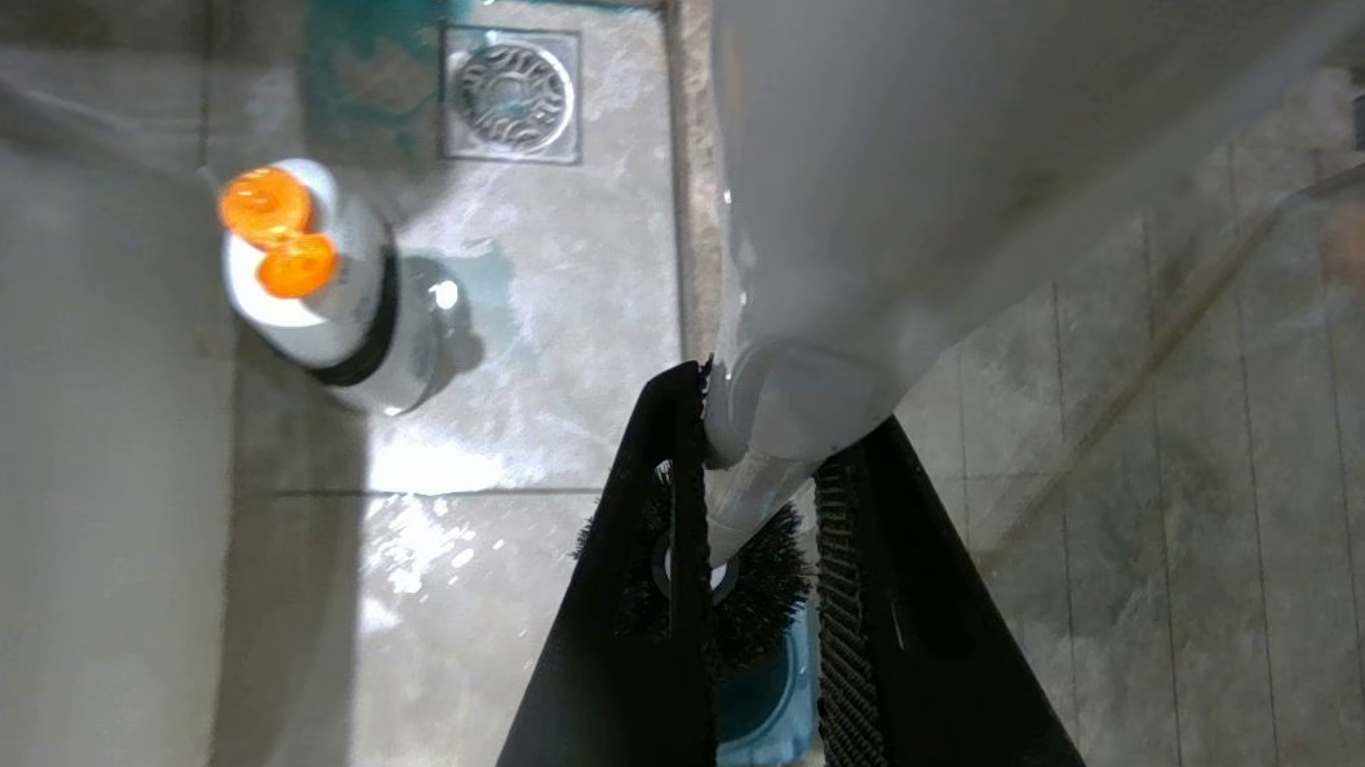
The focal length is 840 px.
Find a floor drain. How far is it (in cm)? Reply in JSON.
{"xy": [509, 78], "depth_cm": 61.5}
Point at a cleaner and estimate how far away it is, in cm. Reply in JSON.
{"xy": [319, 295], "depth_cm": 33.4}
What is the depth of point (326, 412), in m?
0.57
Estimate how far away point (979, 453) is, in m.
0.60
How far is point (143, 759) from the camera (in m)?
0.48
